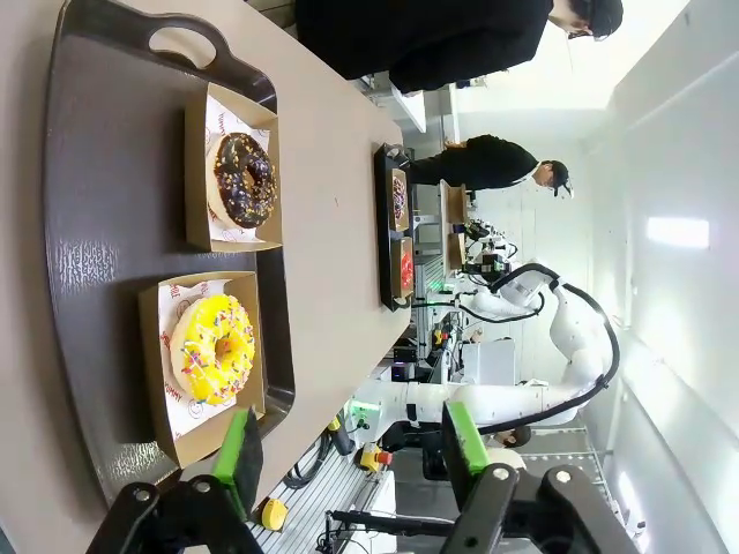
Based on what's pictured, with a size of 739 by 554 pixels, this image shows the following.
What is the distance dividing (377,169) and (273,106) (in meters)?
0.514

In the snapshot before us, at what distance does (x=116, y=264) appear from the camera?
27.0 centimetres

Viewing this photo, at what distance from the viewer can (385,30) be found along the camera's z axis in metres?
0.756

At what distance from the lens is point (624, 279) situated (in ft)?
11.996

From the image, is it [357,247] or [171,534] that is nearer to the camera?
[171,534]

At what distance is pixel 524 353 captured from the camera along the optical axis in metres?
4.132

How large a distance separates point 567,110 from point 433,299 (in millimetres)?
2626

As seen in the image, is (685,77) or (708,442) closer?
(708,442)

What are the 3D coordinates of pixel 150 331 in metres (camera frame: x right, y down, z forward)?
(-0.159, 0.035, 0.287)

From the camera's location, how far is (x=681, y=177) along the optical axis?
241.2 cm

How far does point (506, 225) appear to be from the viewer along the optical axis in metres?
4.409

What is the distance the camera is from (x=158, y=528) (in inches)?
3.71

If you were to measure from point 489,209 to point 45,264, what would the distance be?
457.7 centimetres

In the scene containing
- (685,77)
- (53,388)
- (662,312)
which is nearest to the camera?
(53,388)

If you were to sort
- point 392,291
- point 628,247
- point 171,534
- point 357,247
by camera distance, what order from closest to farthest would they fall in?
point 171,534 < point 357,247 < point 392,291 < point 628,247

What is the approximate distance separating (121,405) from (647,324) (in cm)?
396.1

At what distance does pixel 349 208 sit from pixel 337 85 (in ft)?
0.763

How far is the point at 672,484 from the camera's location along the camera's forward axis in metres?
2.253

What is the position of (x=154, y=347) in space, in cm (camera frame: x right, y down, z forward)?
(-15.6, 4.7, 28.6)

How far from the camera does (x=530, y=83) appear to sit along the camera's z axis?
373.6 cm

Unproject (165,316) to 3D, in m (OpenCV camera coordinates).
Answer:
(-0.154, 0.025, 0.303)

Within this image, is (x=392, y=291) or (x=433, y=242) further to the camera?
(x=433, y=242)

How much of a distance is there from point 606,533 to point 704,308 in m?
3.069
